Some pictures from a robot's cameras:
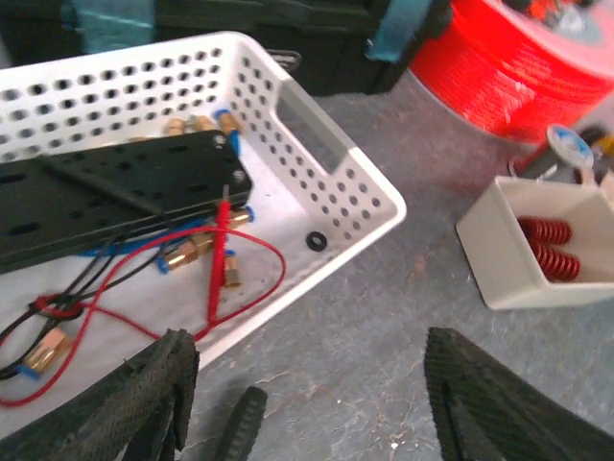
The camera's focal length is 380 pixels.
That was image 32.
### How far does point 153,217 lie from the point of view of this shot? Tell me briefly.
10.5 in, roughly.

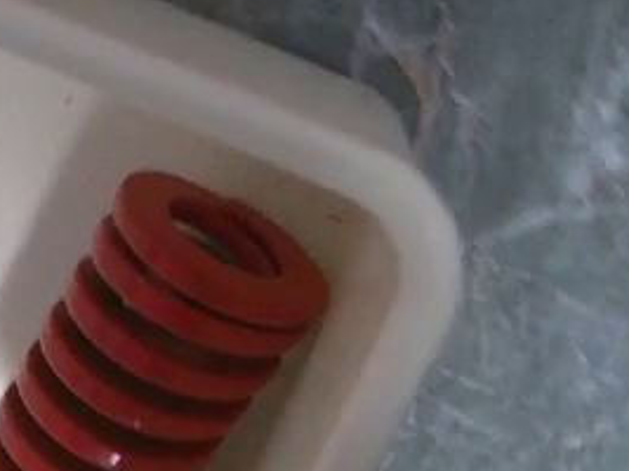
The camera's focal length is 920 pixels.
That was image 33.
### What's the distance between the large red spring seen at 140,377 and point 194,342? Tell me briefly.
Estimated: 0.3 in.

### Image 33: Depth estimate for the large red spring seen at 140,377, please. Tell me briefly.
Depth: 4.3 in.

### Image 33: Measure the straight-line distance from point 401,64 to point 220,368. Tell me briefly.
About 1.9 in, straight-line.

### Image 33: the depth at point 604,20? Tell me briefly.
Roughly 4.8 in from the viewpoint.

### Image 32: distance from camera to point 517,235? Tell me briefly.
I'd estimate 12.6 in.

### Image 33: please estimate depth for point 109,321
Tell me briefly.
Close to 4.2 in.

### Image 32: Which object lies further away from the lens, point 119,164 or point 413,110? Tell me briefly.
Point 413,110 is the more distant one.

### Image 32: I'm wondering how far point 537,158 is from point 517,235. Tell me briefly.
Best guess: 7.3 in.

